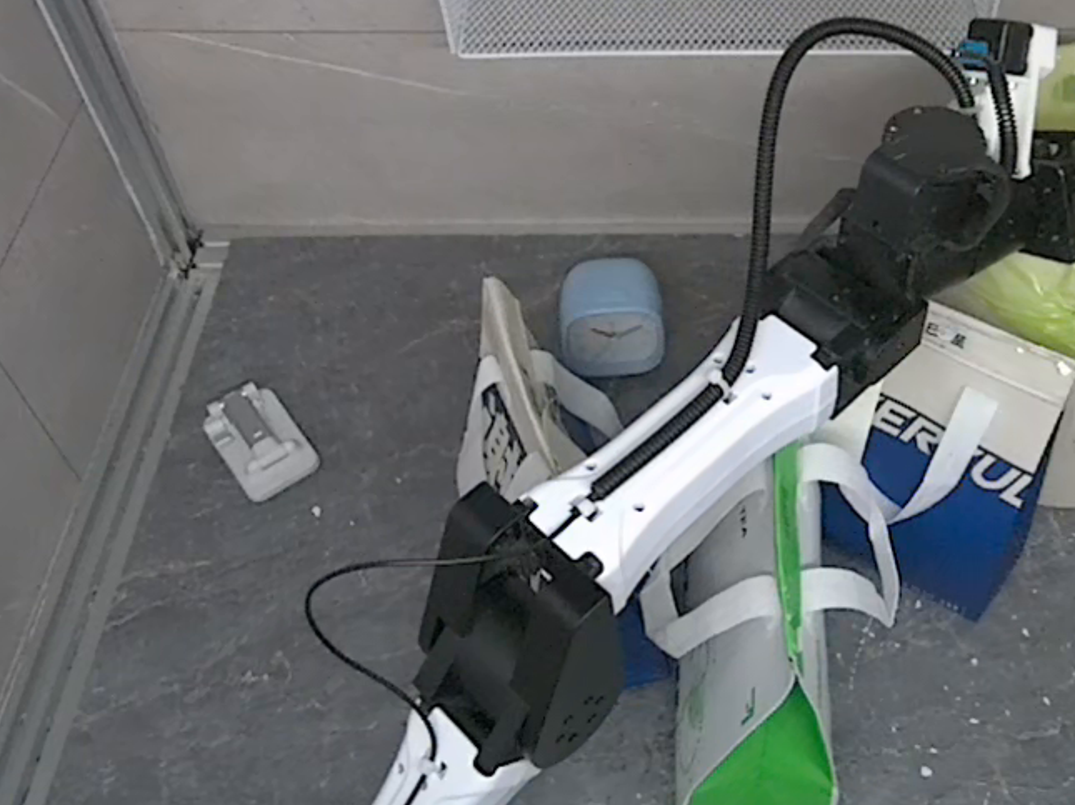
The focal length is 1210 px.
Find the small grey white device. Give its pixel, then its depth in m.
(252, 432), 1.058 m
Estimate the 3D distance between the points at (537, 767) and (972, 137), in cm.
39.6
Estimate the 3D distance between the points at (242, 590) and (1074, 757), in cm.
66.0
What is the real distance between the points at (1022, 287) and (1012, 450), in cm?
11.2
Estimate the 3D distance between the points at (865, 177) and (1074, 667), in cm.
48.8
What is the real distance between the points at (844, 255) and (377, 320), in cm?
61.0
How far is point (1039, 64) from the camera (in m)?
0.720
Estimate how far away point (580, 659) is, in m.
0.553
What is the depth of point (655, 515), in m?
0.596
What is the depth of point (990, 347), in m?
0.805
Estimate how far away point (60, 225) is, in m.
1.066
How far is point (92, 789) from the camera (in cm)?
88.3
